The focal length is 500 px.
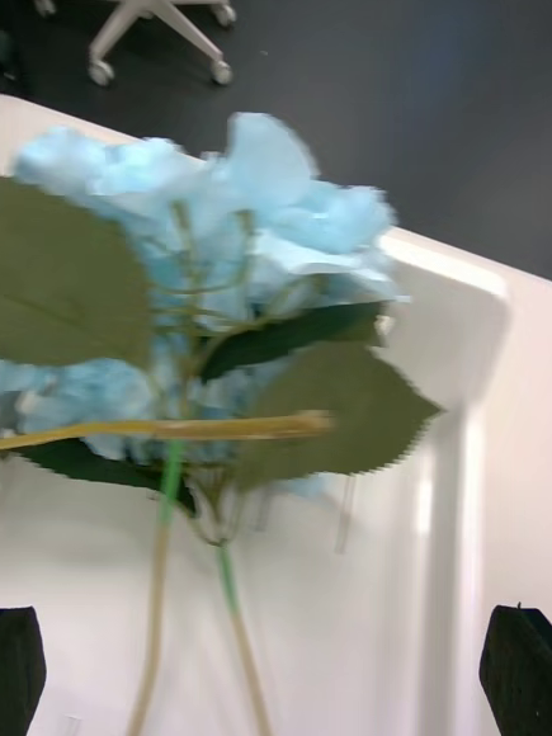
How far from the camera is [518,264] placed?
1.559 metres

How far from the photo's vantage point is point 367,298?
19.7 centimetres

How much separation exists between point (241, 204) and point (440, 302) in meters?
0.134

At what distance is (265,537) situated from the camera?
0.276 m

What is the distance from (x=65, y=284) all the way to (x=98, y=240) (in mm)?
20

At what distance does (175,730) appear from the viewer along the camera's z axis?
225 millimetres

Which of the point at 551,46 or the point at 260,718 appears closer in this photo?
the point at 260,718

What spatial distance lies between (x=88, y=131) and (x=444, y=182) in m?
1.510

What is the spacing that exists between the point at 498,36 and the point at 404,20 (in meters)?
0.445

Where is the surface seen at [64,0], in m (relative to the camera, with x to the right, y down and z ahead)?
(-0.759, -1.320, 1.768)

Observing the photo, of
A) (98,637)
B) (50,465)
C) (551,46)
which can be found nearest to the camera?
(50,465)

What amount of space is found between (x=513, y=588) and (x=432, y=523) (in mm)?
67

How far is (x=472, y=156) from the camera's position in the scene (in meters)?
1.766

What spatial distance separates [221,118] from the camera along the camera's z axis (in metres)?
1.612

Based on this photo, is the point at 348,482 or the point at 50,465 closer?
the point at 50,465

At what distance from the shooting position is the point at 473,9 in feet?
7.580

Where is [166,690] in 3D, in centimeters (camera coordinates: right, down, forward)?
(-5.2, 15.4, 23.2)

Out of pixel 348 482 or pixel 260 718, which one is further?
pixel 348 482

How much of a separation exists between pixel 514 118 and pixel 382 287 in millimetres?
2161

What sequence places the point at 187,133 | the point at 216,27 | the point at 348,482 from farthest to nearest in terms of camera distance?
the point at 216,27 → the point at 187,133 → the point at 348,482

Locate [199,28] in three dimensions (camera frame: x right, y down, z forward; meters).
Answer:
(-0.281, -1.256, 1.833)

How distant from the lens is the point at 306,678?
0.246 m

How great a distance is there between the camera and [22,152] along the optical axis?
14.6 cm
